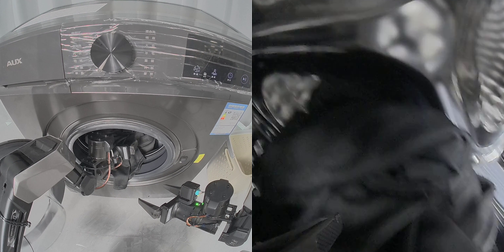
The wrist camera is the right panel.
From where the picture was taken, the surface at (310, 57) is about 20.7 centimeters away.
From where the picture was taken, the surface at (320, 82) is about 23.0 centimeters away.
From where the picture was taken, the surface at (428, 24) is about 16.5 centimeters away.
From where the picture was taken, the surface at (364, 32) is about 17.9 centimeters away.
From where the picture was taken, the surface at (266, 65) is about 22.0 centimeters away.
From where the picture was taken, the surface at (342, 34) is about 18.3 centimeters away.
